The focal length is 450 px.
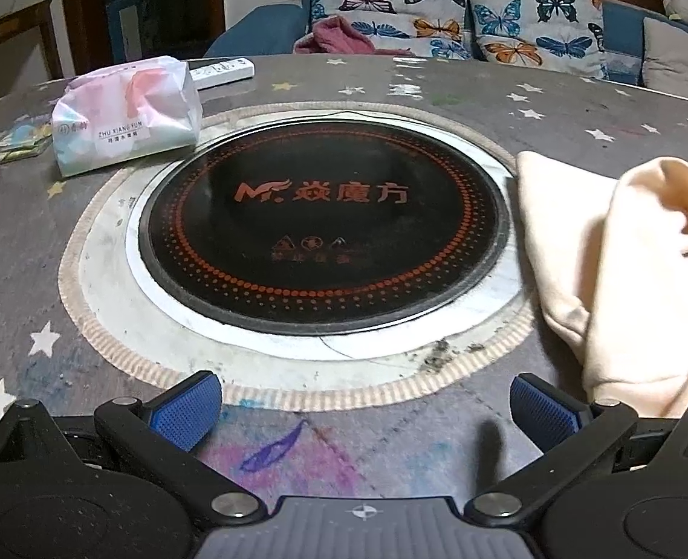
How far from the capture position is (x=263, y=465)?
0.490 ft

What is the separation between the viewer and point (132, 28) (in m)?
2.633

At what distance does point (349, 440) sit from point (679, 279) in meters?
0.161

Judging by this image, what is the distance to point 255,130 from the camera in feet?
1.179

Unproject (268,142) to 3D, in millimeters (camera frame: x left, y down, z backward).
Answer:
(60, -108, -340)

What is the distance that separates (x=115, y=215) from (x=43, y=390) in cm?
14.0

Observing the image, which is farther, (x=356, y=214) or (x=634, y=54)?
(x=634, y=54)

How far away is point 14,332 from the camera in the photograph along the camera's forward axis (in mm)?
190

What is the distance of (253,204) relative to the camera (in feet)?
0.909

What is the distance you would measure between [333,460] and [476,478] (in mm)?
51

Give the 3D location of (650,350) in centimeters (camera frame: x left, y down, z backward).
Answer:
(-11.9, 2.9, -14.3)

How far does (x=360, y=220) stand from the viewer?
0.263m

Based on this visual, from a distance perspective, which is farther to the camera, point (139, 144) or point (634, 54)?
point (634, 54)

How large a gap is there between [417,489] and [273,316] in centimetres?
10.4

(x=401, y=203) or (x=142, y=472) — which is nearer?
(x=142, y=472)

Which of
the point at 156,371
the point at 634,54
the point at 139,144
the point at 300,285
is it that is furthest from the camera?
the point at 634,54

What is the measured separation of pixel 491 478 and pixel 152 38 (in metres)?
3.814

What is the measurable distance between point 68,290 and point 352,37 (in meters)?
1.453

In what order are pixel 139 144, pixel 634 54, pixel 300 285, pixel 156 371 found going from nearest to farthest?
pixel 156 371
pixel 300 285
pixel 139 144
pixel 634 54

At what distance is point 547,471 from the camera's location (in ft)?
0.221

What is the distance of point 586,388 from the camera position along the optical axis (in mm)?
147

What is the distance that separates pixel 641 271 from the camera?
0.561 feet

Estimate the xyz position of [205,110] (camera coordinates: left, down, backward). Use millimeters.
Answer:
(134, -160, -393)
